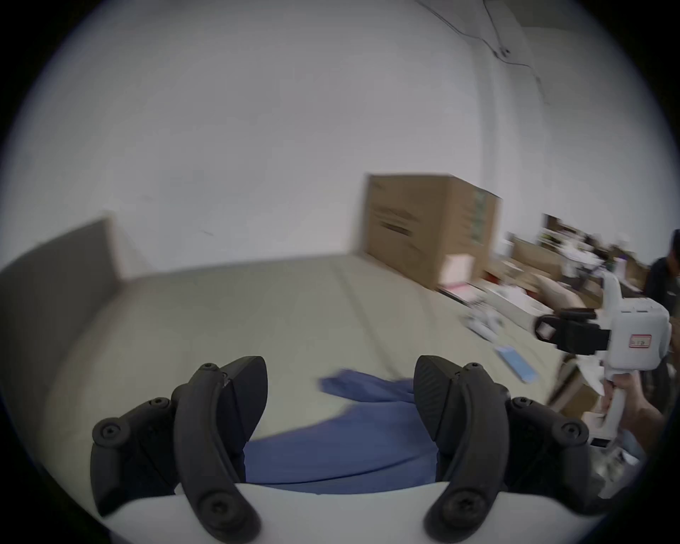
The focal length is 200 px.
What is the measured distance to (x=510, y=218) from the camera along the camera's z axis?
1903 mm

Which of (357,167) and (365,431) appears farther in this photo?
(357,167)

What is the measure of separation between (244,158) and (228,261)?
0.54 metres

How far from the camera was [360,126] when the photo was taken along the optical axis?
0.99 meters

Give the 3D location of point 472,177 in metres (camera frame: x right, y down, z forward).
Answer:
(1.291, -0.931, 1.551)

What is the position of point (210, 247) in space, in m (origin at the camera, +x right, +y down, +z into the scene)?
(-0.667, -0.132, 0.895)

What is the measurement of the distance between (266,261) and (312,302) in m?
0.49

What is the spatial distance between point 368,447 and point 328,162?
3.874 feet

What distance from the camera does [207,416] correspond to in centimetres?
4.7

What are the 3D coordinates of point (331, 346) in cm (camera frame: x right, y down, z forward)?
(-2.2, 18.5, 48.3)

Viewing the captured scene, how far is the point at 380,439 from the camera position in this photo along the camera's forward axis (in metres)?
0.26

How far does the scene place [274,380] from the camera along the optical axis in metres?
0.37

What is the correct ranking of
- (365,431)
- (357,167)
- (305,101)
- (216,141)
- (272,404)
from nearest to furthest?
(365,431)
(272,404)
(216,141)
(305,101)
(357,167)

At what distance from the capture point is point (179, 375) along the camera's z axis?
320 millimetres

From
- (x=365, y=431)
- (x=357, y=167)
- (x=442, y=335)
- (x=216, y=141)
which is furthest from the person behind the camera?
(x=357, y=167)

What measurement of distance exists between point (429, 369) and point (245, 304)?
66.1 cm

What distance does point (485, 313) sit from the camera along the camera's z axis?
0.62 metres

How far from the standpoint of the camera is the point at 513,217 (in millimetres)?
1891

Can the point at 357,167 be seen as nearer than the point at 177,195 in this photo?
No

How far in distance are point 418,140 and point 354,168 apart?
1.900 ft

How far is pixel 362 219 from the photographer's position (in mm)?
1236

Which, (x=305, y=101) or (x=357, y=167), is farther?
(x=357, y=167)

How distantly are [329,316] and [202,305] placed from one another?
44.8 cm
